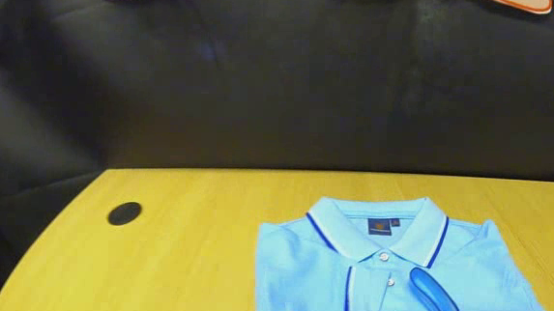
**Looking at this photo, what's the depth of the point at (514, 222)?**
It's roughly 28.4 cm from the lens.

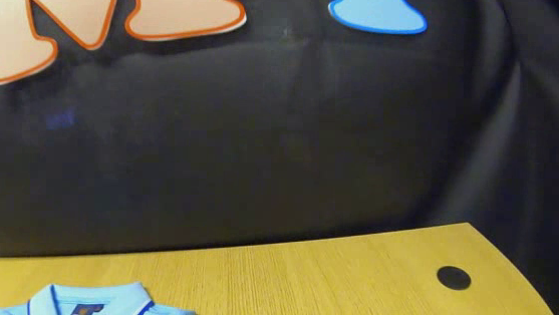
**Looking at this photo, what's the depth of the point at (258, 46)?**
It's roughly 38.6 cm from the lens.

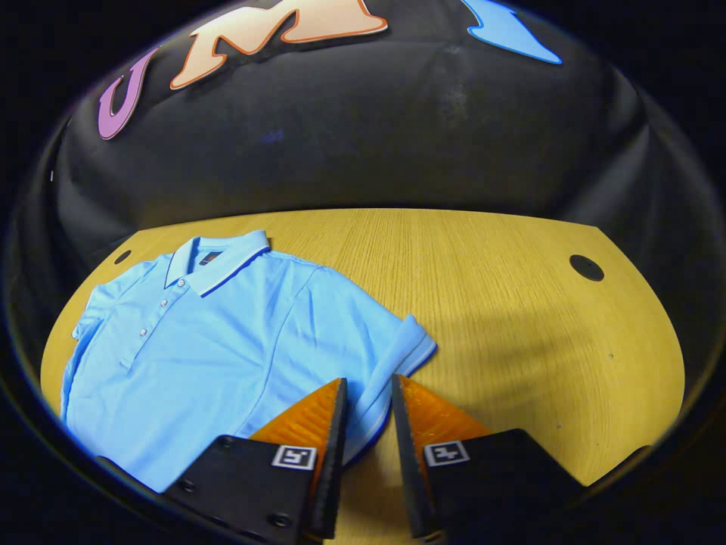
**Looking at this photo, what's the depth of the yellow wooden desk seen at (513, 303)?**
It's roughly 18.0 cm from the lens.

